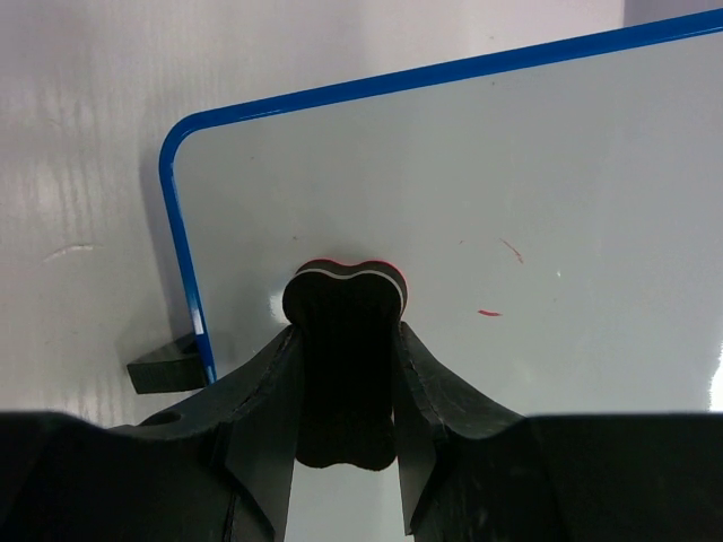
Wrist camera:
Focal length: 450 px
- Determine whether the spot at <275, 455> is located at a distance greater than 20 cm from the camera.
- nope
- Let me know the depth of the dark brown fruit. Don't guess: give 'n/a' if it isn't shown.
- n/a
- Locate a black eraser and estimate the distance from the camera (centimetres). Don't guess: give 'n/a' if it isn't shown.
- <345, 373>, 14.1 cm
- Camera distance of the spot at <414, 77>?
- Close to 13.7 cm.
